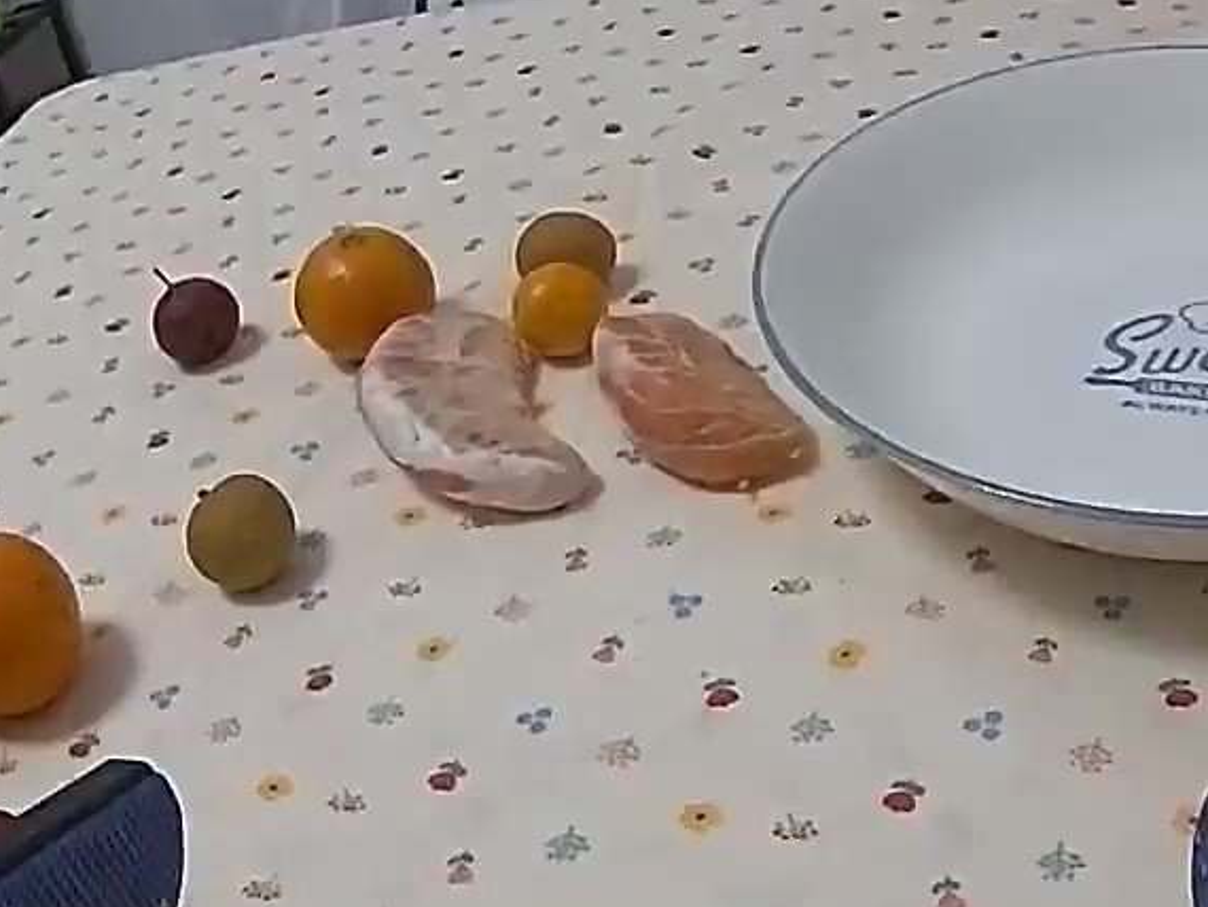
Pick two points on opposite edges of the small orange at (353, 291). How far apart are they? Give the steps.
True span: about 3.9 cm
Edges: (304, 330), (412, 245)
Span in the image = sqrt((412 - 304)^2 + (330 - 245)^2) = 137 px
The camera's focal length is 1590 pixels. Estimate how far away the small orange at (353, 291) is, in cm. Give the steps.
Depth = focal length * true span / span in the image = 1590 * 3.9 / 137 = 45.3 cm
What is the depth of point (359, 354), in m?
0.43
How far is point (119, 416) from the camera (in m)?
0.44
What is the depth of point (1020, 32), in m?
0.55
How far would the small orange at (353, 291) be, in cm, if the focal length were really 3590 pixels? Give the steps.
Depth = focal length * true span / span in the image = 3590 * 3.9 / 137 = 102.2 cm
